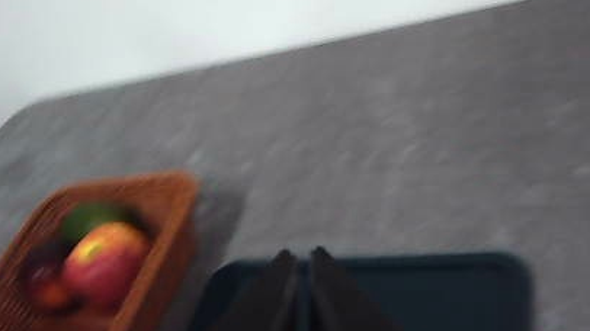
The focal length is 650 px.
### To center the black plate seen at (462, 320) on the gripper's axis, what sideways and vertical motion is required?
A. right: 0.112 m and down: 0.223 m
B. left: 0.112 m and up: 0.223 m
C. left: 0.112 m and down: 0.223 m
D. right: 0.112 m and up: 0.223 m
A. right: 0.112 m and down: 0.223 m

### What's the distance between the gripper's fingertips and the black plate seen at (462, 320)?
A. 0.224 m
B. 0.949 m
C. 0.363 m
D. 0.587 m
C. 0.363 m

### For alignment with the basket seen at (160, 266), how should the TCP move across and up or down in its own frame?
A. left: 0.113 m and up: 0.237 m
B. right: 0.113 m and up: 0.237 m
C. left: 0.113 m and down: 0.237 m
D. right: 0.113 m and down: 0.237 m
C. left: 0.113 m and down: 0.237 m

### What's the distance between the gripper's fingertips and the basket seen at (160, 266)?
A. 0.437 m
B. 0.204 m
A. 0.437 m

